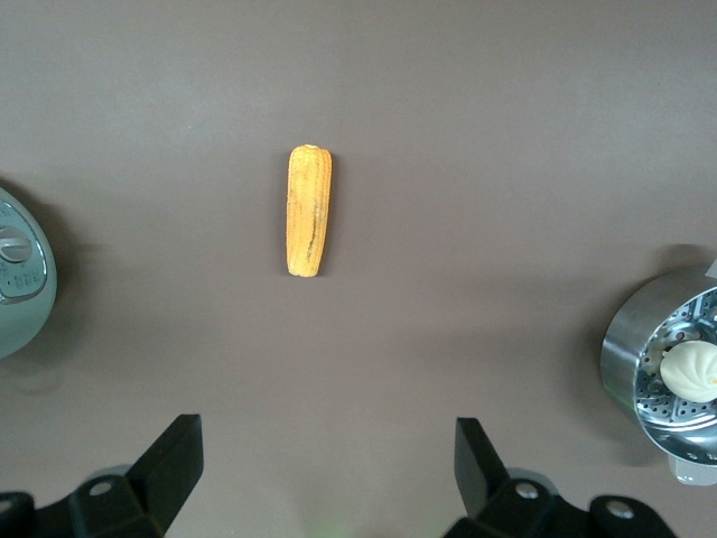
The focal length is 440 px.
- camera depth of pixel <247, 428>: 614 millimetres.
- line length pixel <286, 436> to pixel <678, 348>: 541 millimetres.
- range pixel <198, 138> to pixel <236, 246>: 138 millimetres.
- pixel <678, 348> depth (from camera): 560 millimetres.
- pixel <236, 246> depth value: 555 millimetres.
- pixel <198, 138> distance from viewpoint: 526 millimetres.
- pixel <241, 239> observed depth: 553 millimetres.
